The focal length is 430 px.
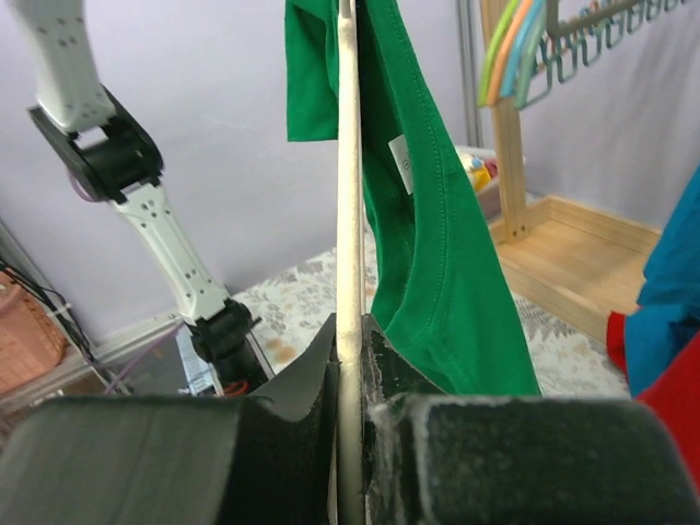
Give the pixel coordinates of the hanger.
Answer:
(348,164)

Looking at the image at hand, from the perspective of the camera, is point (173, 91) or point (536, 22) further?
point (173, 91)

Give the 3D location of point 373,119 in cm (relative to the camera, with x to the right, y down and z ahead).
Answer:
(1.0, -7.2, 20.8)

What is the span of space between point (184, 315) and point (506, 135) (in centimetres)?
58.7

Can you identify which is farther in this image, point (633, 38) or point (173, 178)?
point (173, 178)

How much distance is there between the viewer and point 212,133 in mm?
828

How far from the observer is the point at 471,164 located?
0.83 metres

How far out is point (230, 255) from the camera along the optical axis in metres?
0.95

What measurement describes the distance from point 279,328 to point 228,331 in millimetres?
182

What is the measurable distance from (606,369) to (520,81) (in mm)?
397

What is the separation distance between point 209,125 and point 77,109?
0.37 m

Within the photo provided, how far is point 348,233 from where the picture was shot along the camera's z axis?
0.392 feet

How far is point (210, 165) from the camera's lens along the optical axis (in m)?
0.85

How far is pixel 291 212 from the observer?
97.5 cm

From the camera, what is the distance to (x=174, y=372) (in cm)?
82.3

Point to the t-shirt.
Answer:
(438, 241)

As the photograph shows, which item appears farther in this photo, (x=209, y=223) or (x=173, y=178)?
(x=209, y=223)

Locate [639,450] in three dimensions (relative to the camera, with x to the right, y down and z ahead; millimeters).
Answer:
(22, 14, 32)

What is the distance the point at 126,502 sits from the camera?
0.098ft
